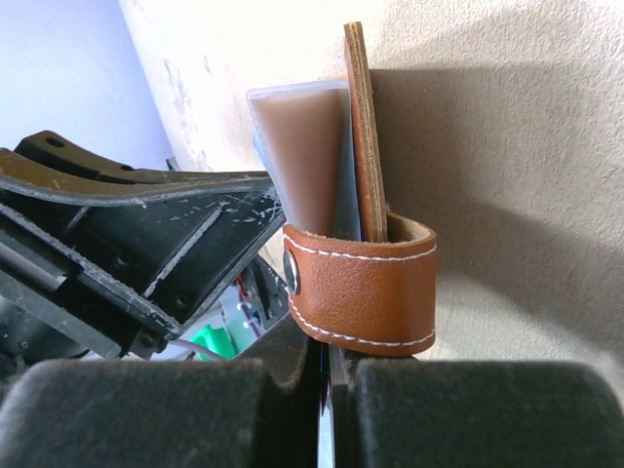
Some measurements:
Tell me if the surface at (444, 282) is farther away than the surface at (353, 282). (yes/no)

yes

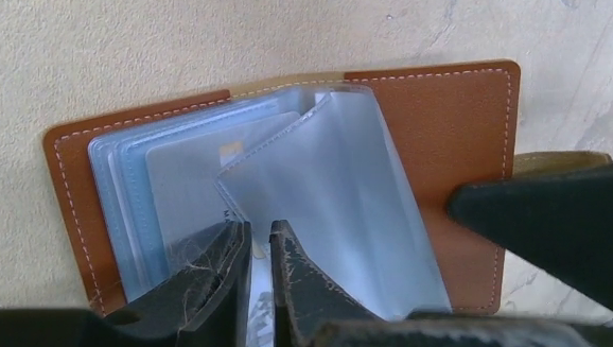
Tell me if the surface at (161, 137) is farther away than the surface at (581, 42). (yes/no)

no

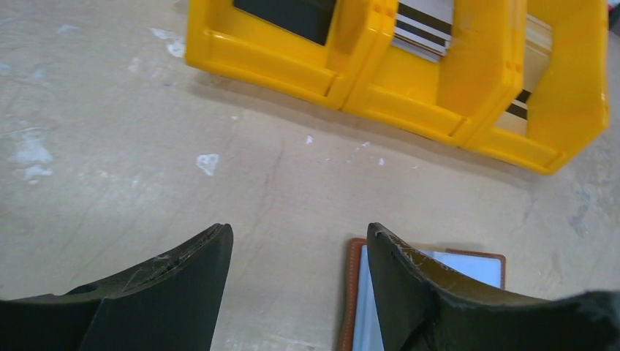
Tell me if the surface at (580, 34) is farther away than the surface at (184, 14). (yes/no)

yes

